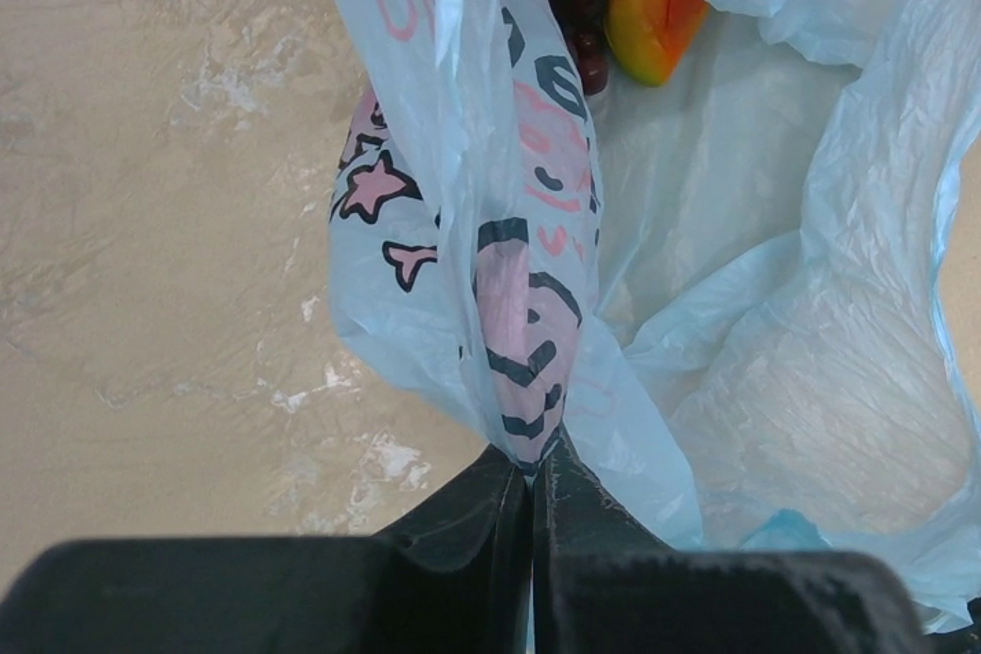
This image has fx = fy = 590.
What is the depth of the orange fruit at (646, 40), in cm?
28.1
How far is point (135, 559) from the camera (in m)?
0.032
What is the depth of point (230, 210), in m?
0.298
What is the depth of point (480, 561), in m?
0.066
